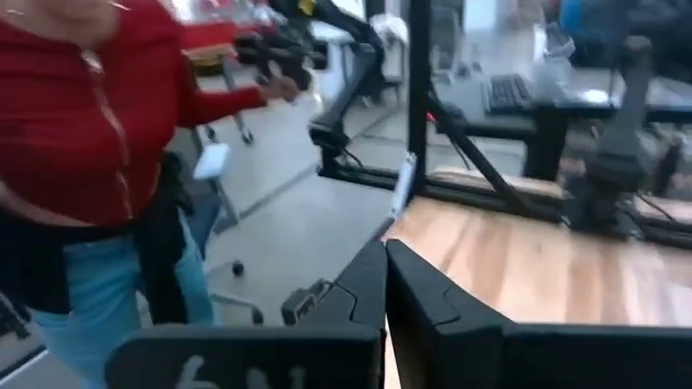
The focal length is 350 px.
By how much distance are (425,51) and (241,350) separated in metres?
0.729

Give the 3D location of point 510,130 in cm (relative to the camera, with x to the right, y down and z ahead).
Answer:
(51.7, -22.2, 112.7)

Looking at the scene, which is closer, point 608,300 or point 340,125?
point 608,300

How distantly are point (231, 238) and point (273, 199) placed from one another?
21.63 inches

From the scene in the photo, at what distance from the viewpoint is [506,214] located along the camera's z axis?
2.540 feet

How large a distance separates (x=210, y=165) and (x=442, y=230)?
90.4 centimetres

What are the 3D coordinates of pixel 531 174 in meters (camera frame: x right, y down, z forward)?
(0.587, -0.080, 1.133)

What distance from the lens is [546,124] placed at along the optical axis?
1.073 meters

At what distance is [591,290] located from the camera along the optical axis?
563mm

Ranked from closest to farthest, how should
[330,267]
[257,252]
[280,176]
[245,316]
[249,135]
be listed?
[245,316] → [330,267] → [257,252] → [280,176] → [249,135]

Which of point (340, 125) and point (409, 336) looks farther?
point (340, 125)

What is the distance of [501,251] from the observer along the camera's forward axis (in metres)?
0.667

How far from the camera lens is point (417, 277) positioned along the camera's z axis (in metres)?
0.079

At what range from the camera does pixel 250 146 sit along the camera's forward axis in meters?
3.946

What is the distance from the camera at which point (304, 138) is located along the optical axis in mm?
4056

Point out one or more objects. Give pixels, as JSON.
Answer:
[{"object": "red jacket", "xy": [88, 129]}]

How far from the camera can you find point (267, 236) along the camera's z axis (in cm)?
235.2

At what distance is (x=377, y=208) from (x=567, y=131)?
163.1 cm
